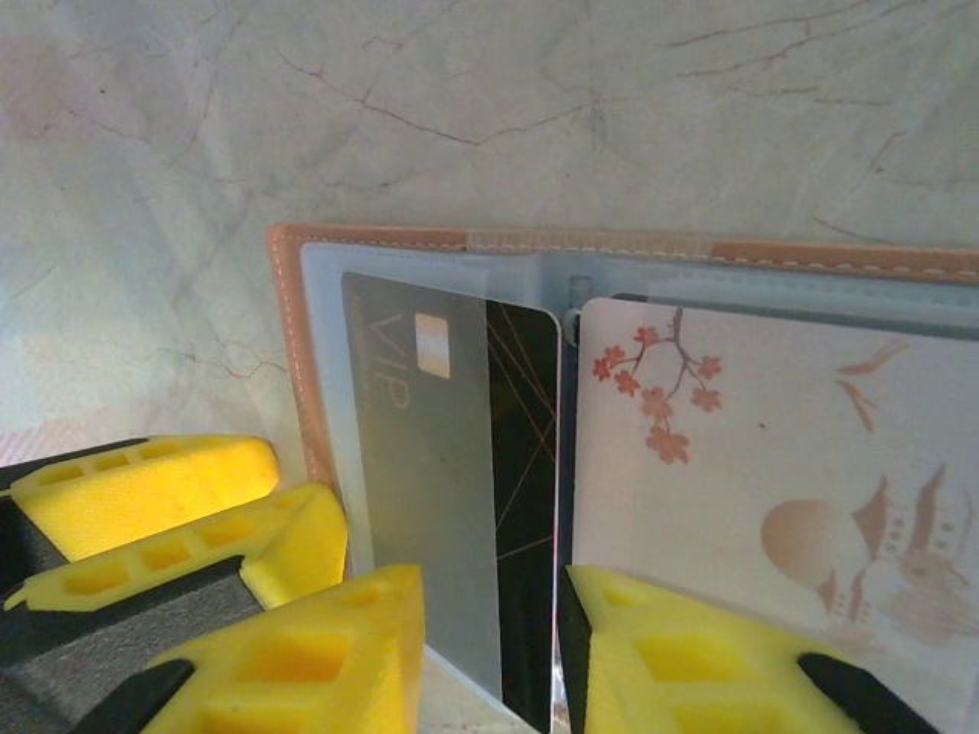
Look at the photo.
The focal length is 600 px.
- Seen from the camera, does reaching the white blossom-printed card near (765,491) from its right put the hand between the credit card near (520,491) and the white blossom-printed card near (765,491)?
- no
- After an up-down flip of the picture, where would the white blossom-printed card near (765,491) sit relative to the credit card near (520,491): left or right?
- right
